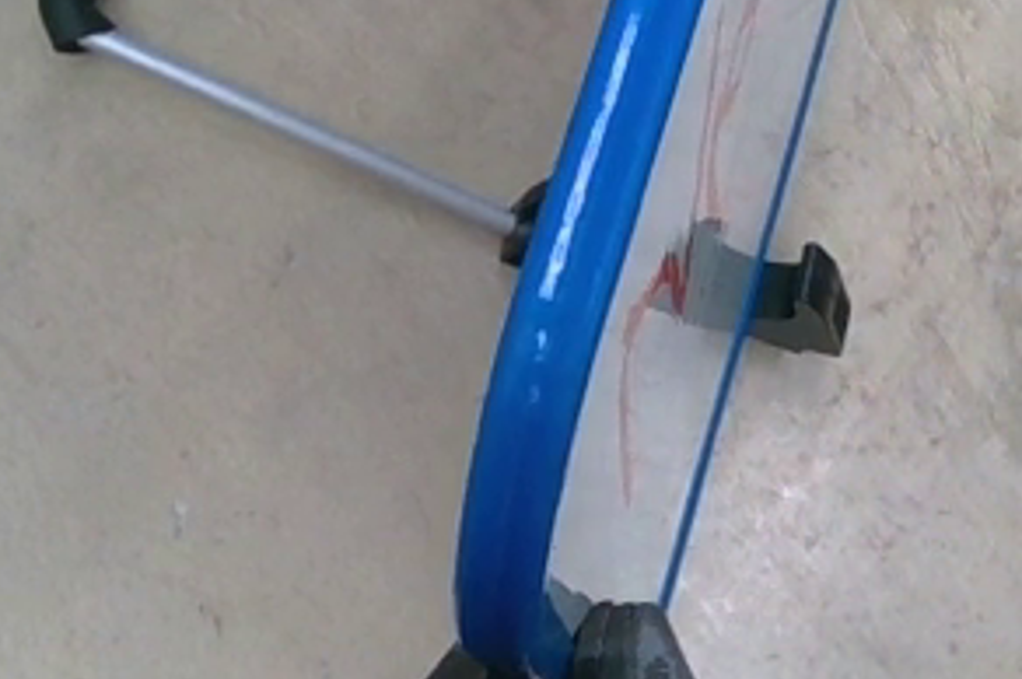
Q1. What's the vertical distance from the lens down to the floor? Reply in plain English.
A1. The camera is 29.0 centimeters above the floor.

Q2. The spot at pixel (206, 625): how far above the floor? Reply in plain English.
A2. Relative to the floor, the height of the spot at pixel (206, 625) is 0.0 centimeters.

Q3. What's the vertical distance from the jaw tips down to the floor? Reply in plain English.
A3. The fingertips are 14.8 centimeters off the floor.

